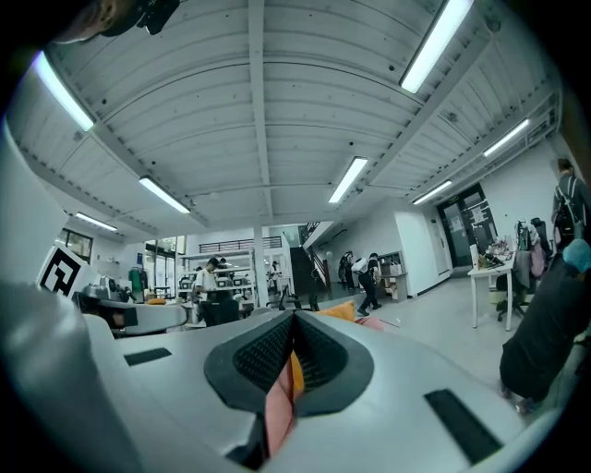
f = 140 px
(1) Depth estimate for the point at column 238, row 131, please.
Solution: Around 135.2 cm
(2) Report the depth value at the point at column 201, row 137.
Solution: Around 127.6 cm
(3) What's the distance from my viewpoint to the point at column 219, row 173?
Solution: Around 196.7 cm
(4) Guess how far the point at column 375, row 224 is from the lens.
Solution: Around 405.0 cm
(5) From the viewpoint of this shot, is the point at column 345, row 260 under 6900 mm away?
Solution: Yes
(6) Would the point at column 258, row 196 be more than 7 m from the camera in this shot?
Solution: No
